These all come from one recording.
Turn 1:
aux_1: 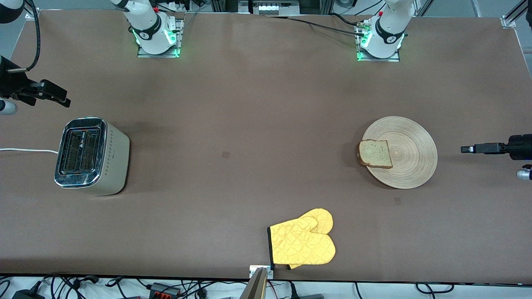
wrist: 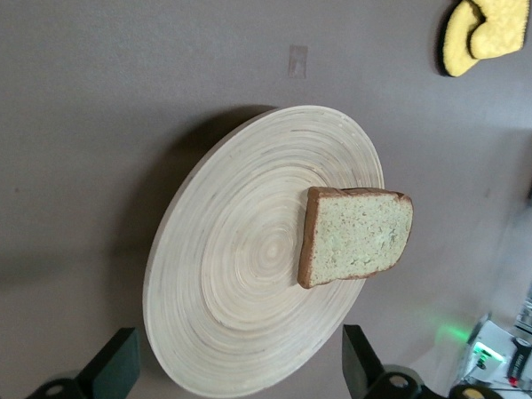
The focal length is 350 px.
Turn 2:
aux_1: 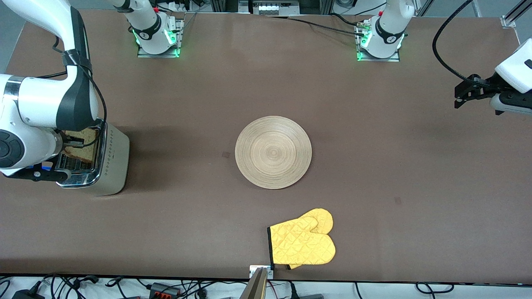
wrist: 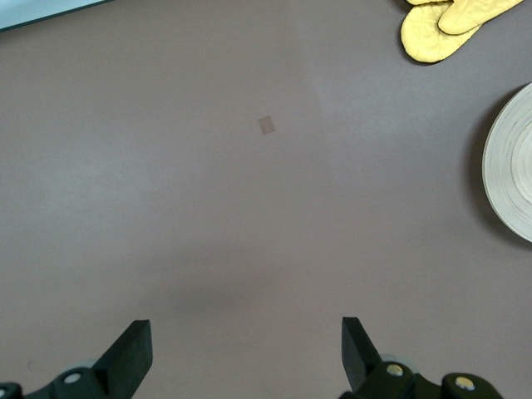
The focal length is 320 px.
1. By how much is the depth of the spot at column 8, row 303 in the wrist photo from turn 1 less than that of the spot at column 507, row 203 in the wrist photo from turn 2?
0.317 m
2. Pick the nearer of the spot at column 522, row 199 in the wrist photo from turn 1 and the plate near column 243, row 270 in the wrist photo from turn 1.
the plate near column 243, row 270 in the wrist photo from turn 1
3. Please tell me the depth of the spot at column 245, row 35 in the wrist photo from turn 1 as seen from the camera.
around 0.287 m
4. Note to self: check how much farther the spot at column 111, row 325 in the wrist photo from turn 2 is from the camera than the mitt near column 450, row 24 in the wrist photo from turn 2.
around 0.116 m
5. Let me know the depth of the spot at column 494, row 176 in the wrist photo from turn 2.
around 0.538 m
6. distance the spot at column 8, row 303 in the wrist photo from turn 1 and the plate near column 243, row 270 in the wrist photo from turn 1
around 0.191 m
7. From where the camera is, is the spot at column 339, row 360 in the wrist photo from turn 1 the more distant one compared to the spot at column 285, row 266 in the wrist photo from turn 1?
yes
